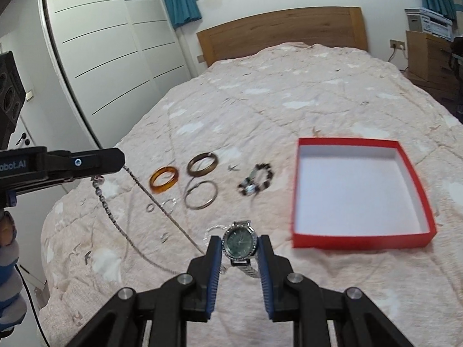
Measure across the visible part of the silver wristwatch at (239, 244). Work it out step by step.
Real span ≈ 3.0 cm
Endpoints: (238, 221), (241, 270)
Apparent span = √((241 - 238)² + (270 - 221)²) = 49 px
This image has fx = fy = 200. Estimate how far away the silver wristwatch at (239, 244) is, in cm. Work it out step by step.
Distance = focal length × real span / apparent span = 200 × 3.0 / 49 = 12.2 cm
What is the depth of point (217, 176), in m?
0.391
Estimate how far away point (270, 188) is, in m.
0.328
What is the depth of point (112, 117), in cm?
109.8
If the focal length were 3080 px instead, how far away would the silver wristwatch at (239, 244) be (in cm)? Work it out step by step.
Distance = focal length × real span / apparent span = 3080 × 3.0 / 49 = 188.6 cm
